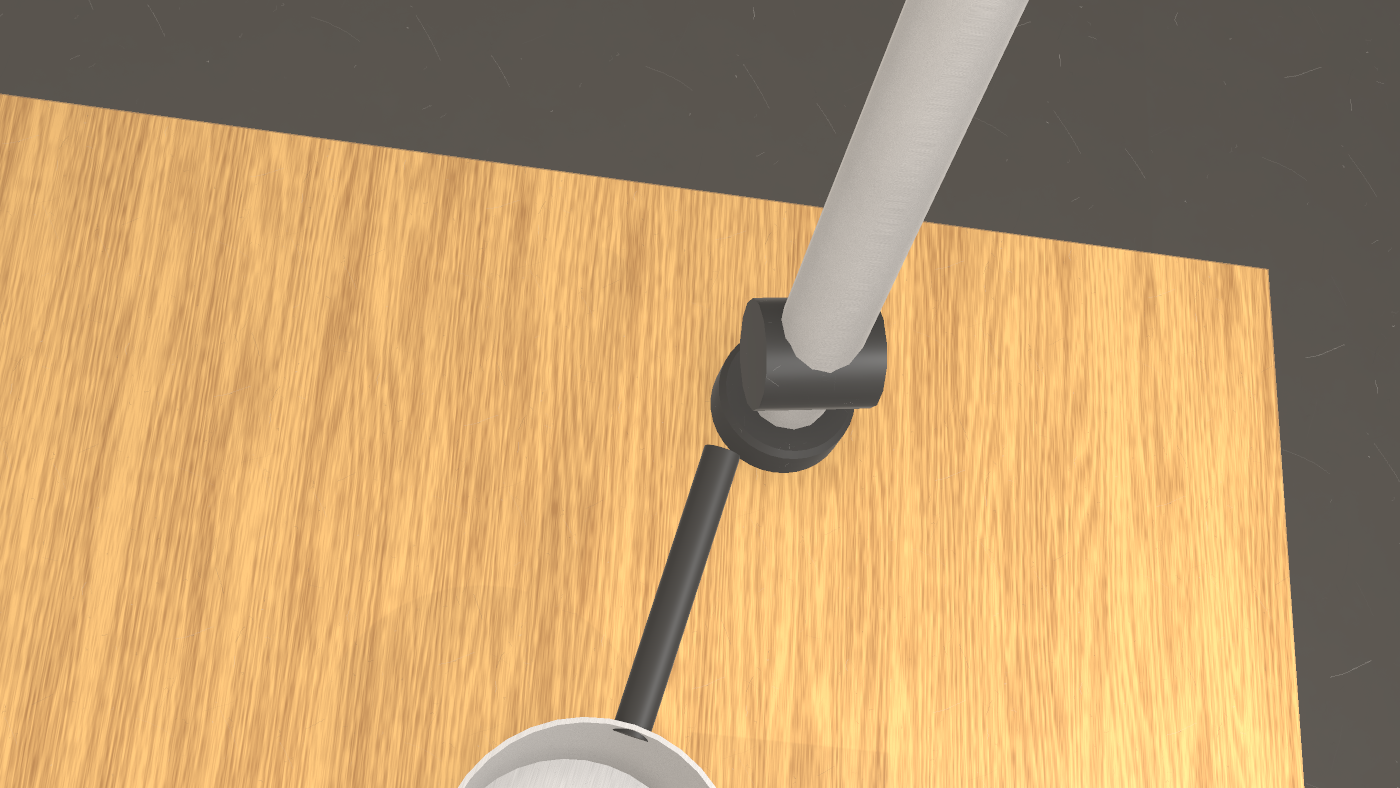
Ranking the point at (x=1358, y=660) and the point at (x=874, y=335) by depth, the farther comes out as the point at (x=1358, y=660).
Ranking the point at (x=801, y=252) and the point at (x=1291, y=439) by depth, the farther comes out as the point at (x=1291, y=439).
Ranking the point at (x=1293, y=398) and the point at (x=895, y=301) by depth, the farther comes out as the point at (x=1293, y=398).
